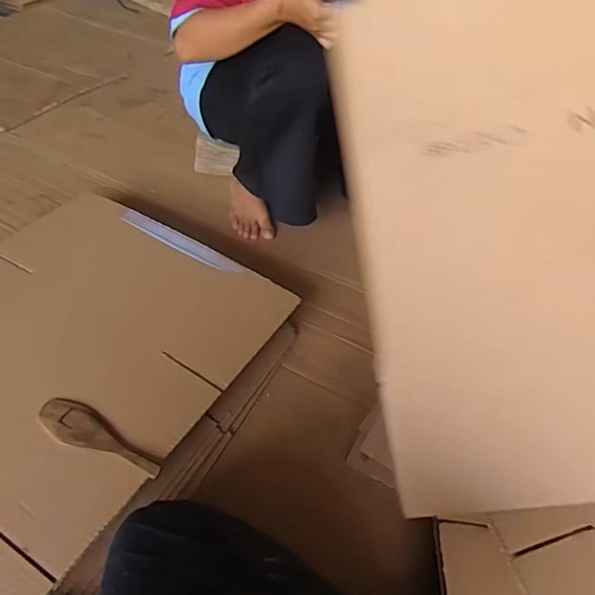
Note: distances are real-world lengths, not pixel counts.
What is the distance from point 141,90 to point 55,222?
2.136 feet

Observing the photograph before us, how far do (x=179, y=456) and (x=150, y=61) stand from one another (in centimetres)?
134.1

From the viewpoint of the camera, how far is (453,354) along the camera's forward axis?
39.7cm

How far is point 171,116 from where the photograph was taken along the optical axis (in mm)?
1439

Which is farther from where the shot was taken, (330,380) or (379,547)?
(330,380)

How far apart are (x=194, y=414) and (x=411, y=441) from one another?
1.370 feet

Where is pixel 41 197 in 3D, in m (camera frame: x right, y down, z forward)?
(-0.546, -0.213, 1.117)

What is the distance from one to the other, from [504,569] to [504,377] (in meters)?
0.339

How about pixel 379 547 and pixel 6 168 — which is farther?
pixel 6 168

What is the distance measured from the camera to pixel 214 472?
0.752m

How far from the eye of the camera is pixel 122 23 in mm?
1797

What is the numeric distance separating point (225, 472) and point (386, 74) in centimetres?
58.4

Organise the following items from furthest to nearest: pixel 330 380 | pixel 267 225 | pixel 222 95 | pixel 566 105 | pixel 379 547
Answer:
1. pixel 267 225
2. pixel 222 95
3. pixel 330 380
4. pixel 379 547
5. pixel 566 105

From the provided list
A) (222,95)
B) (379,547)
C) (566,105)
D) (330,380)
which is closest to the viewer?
(566,105)

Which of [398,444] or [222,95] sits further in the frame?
[222,95]

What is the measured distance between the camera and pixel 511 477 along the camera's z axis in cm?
38.4

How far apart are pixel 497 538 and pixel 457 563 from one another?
2.30 inches

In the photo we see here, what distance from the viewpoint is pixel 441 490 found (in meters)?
0.387

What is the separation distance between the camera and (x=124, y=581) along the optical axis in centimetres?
53.8

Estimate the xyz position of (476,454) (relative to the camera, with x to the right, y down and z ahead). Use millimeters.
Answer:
(134, 117, 390)

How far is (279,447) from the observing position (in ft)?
2.574

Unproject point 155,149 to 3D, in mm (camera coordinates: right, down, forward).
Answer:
(-380, -396, 1400)

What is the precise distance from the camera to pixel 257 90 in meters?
0.940
